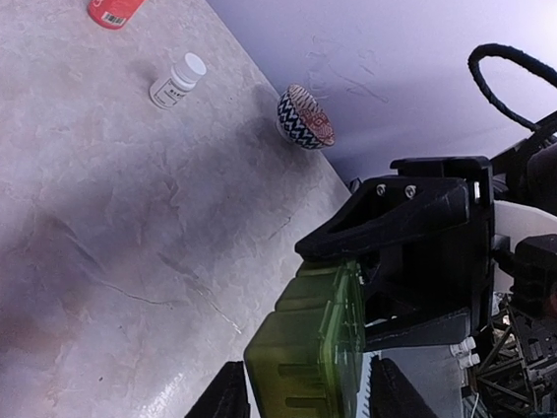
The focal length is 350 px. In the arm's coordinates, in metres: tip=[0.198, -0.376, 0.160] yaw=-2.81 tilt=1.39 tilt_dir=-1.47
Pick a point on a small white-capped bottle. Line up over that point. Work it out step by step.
Small white-capped bottle: pixel (177, 80)
Spot straight below the gripper: (110, 410)
Gap right in the picture ≈ -0.060 m, after correcting for the viewing angle (in raw pixels, the point is right of the landing spot)
Gap up in the picture ≈ 0.275 m
Picture right, in the arm's axes = (cos(yaw), sin(yaw)) = (cos(-2.81), sin(-2.81)) = (-0.946, -0.326)
Picture up, in the arm's axes = (-sin(yaw), cos(yaw)) = (0.326, -0.946)
Move = gap right · picture right + gap up · picture up = -0.060 · (-0.946, -0.326) + 0.275 · (0.326, -0.946) = (0.146, -0.241) m
Target = tip + move = (0.198, -0.376) + (0.146, -0.241) = (0.344, -0.617) m
Distance to move = √(0.146² + (-0.241)²) = 0.282 m
Lined up to begin with (within 0.02 m)? 0.282 ≥ 0.02, so no
